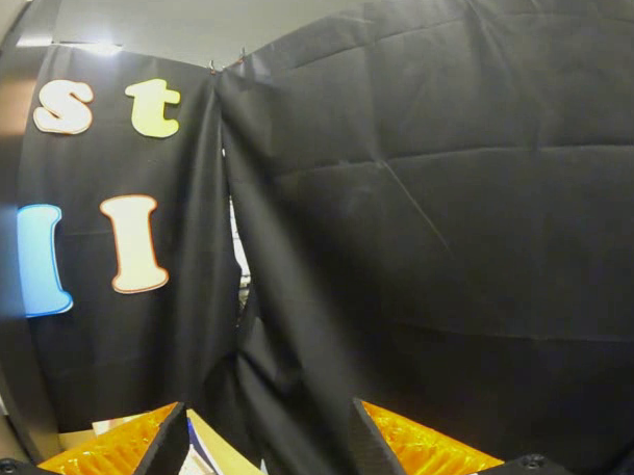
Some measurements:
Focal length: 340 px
In camera coordinates, the black cloth located at (483, 198) has a depth of 21.3 inches.
The z-distance from the camera to the spot at pixel (64, 444) is 18.9 inches.
The black cloth located at (483, 198) and the spot at pixel (292, 450) sit about 38.1 inches from each other.
From where the picture was taken, the spot at pixel (292, 450) is about 33.3 inches away.
Between the spot at pixel (239, 415) and the spot at pixel (525, 143), the greater distance from the camera belongs to the spot at pixel (239, 415).
From where the picture was taken, the spot at pixel (35, 455) is about 8.0 inches away.
As the crow flies, the spot at pixel (35, 455) to the spot at pixel (64, 444) is 18.9 inches.
The camera depth at the spot at pixel (343, 287) is 29.9 inches.
